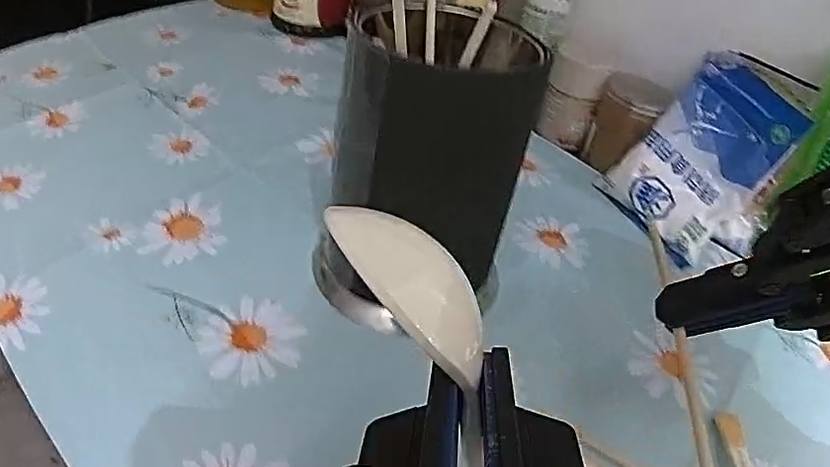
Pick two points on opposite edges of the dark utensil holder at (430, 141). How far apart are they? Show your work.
Physical size ≈ 9.9 cm
Edges: (339, 108), (521, 164)
Size in the image = √((521 - 339)² + (164 - 108)²) = 190 px
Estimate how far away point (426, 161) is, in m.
0.29
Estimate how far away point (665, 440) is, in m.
0.33
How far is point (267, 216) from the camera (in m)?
0.41
